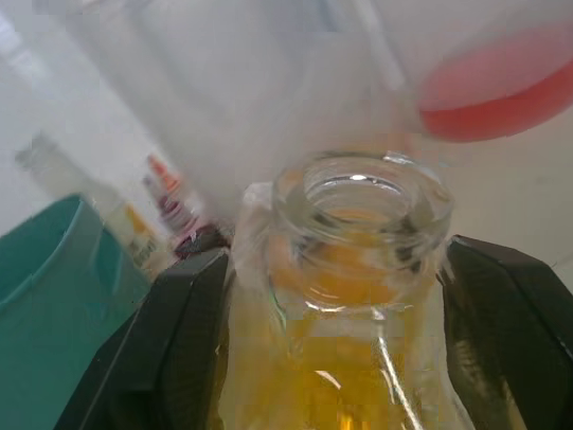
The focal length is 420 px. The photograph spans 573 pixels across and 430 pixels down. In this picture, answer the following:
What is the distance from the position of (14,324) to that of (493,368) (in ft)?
0.74

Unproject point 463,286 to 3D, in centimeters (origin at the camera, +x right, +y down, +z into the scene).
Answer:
(3.6, 1.4, 8.3)

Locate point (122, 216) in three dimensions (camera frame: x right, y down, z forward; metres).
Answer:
(-0.155, 0.002, 0.405)

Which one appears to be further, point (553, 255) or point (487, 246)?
point (553, 255)

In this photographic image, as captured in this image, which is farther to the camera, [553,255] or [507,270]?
[553,255]

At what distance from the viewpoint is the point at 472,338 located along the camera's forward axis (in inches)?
3.04

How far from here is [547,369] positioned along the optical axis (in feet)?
0.20

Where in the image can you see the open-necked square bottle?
(351, 312)

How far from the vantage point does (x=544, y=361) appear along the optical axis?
6.0 cm

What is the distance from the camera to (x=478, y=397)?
0.07 metres

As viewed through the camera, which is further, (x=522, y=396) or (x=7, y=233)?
(x=7, y=233)

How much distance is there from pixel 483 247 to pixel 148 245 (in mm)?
350

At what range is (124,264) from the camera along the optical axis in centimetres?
33.7

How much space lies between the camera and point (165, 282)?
7.4cm

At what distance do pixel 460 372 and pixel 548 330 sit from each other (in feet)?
0.08

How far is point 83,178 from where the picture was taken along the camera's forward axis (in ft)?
1.31

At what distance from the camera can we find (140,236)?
39.9 cm

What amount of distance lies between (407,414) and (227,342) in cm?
3.9
